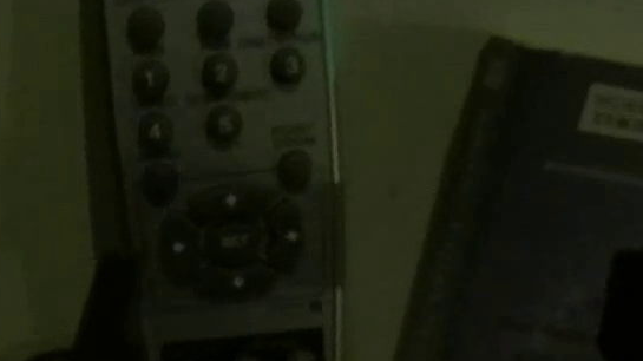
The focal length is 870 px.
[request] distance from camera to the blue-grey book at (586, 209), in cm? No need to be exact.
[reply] I'd say 18cm.
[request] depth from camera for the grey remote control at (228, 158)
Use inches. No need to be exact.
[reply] Depth: 7in.
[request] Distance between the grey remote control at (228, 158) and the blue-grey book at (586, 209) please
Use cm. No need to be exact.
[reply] ~7cm
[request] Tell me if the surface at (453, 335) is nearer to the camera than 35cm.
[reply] yes
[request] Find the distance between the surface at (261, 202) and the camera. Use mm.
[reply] I'd estimate 168mm.
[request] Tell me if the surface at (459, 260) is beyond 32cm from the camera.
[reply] no
